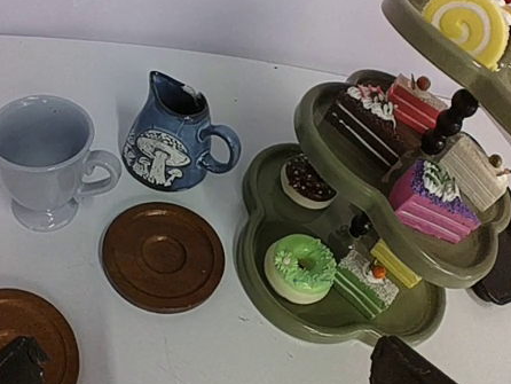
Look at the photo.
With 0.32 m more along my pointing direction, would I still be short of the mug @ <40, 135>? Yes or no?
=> No
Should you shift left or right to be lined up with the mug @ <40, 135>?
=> Left
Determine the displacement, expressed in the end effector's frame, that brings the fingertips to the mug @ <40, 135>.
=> Left by 0.148 m, down by 0.028 m, forward by 0.239 m
